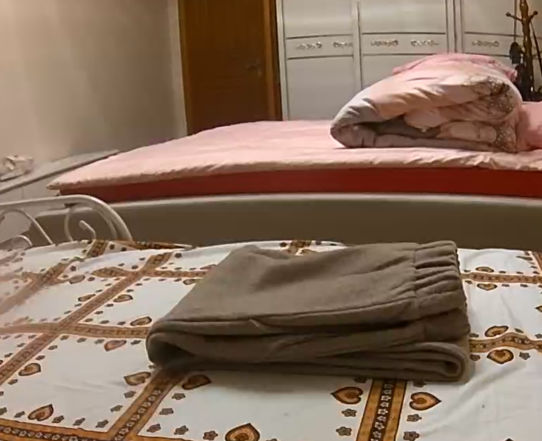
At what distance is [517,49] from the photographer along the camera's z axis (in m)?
3.260

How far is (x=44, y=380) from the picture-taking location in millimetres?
481

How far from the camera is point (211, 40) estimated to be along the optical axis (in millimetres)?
4433

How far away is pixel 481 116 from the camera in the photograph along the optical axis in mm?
1376

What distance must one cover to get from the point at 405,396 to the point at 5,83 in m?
3.154

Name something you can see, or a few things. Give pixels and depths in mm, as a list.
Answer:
- white wardrobe [396, 20]: 3689 mm
- pink sheet [326, 156]: 1453 mm
- rolled quilt [431, 103]: 1409 mm

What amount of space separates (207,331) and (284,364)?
0.246ft

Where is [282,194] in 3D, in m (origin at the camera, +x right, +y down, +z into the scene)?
(0.031, -0.069, 1.390)

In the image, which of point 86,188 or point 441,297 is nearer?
point 441,297

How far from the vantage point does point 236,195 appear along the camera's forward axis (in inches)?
57.67

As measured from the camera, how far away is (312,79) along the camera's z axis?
13.087 ft

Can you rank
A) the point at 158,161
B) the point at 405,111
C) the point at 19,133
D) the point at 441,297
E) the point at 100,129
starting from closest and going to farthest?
the point at 441,297 < the point at 405,111 < the point at 158,161 < the point at 19,133 < the point at 100,129

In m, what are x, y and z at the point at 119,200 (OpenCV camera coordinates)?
(-0.474, -0.075, 1.592)

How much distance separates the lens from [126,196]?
158.9cm

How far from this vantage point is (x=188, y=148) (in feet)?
6.110

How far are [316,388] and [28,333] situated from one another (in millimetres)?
389

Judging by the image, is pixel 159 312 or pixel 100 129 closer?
pixel 159 312

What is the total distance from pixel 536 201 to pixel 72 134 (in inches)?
120.99
